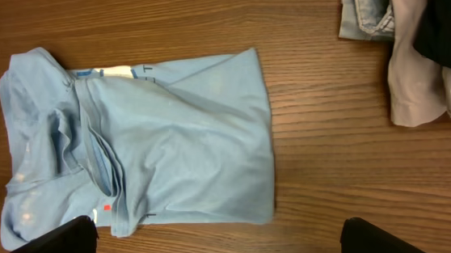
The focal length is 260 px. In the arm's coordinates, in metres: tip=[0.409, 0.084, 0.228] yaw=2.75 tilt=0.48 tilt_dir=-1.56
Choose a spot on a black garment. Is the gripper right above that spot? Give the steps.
Black garment: pixel (448, 37)
Going straight down, the gripper lands at: (257, 166)
Offset right in the picture ≈ 0.145 m
Offset up in the picture ≈ 0.108 m
Picture right, in the arm's axes = (cos(yaw), sin(yaw)) = (cos(2.75), sin(2.75)) = (-0.924, 0.382)
Picture up, in the arm's axes = (-sin(yaw), cos(yaw)) = (-0.382, -0.924)
Move = offset right * picture right + offset up * picture up = 0.145 * (-0.924, 0.382) + 0.108 * (-0.382, -0.924) = (-0.175, -0.044) m
Goal = tip + move = (0.409, 0.084) + (-0.175, -0.044) = (0.234, 0.040) m
Distance to move = sqrt((-0.175)^2 + (-0.044)^2) = 0.180 m
Lined up (within 0.02 m)? 0.180 >= 0.02, so no
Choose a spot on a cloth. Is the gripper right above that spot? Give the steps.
Cloth: pixel (141, 138)
Going straight down, the gripper lands at: (257, 166)
Offset right in the picture ≈ -0.158 m
Offset up in the picture ≈ 0.032 m
Picture right, in the arm's axes = (cos(yaw), sin(yaw)) = (cos(2.75), sin(2.75)) = (-0.924, 0.382)
Picture up, in the arm's axes = (-sin(yaw), cos(yaw)) = (-0.382, -0.924)
Move = offset right * picture right + offset up * picture up = -0.158 * (-0.924, 0.382) + 0.032 * (-0.382, -0.924) = (0.134, -0.090) m
Goal = tip + move = (0.409, 0.084) + (0.134, -0.090) = (0.543, -0.006) m
Distance to move = sqrt(0.134^2 + (-0.090)^2) = 0.161 m
Lined up (within 0.02 m)? 0.161 >= 0.02, so no
